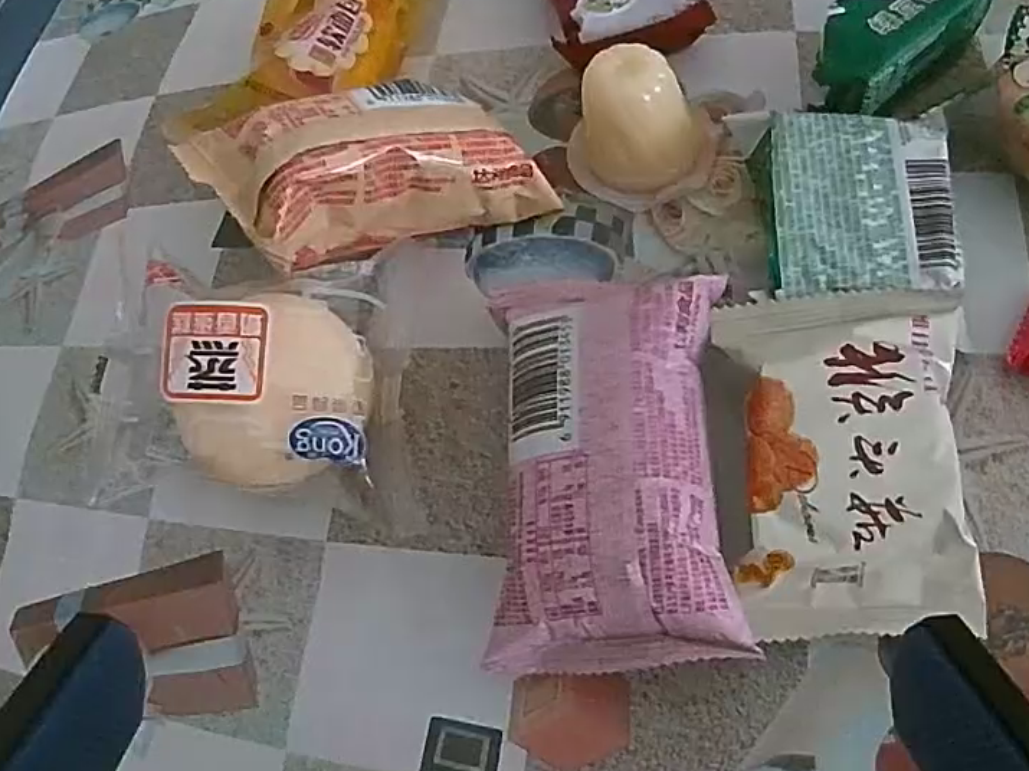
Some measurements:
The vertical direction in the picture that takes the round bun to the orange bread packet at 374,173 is up.
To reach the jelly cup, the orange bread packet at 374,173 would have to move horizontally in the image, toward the right.
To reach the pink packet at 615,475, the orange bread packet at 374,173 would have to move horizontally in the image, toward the right.
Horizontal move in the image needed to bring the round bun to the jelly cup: right.
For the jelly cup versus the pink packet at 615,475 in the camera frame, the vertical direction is up.
